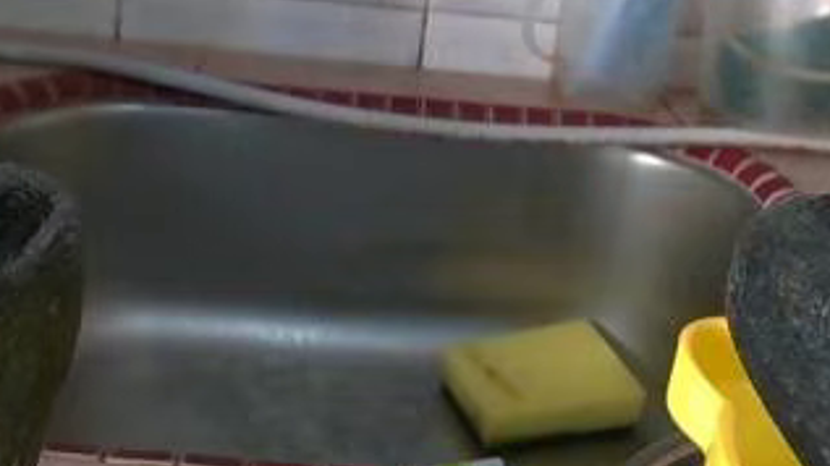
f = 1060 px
Q: Horizontal centring check: should the sponge move left or right, with the camera held still?
A: left
Q: Camera directions only: what left/right, up/down and forward/back move takes the sponge at [545, 383] to the cup at [613, 43]? Report lengths in centimeters. Use signs: + is right and up and forward.
A: [+4.3, +18.8, +2.3]
